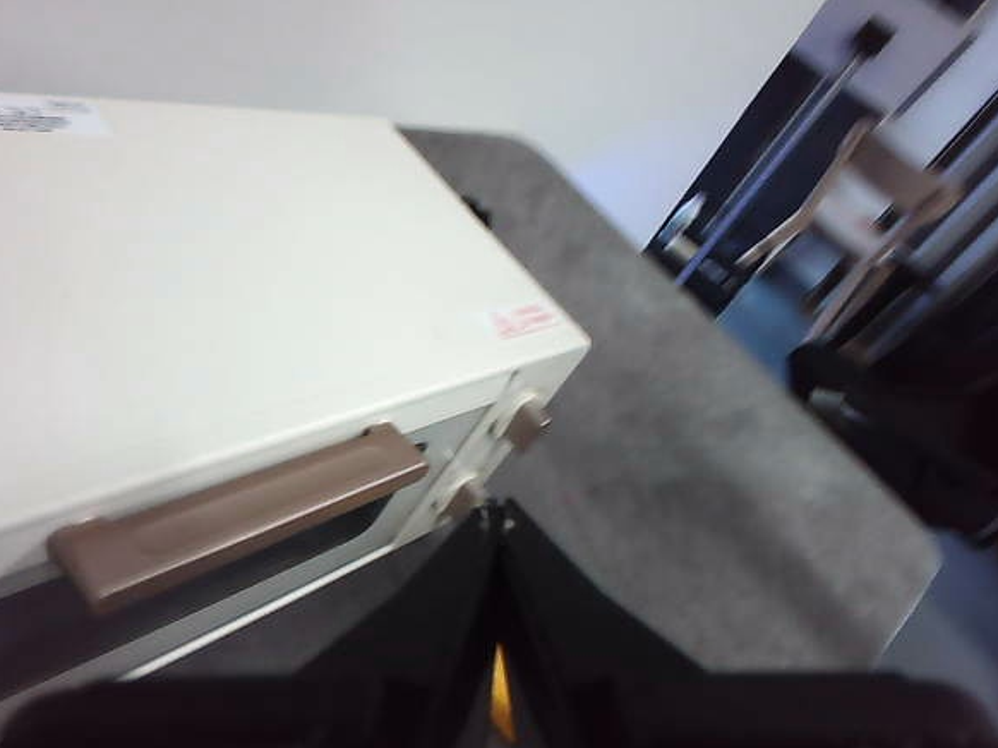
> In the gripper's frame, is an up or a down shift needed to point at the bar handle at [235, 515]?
down
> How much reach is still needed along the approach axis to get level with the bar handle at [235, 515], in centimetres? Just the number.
12.1
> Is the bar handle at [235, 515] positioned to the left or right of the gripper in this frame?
left
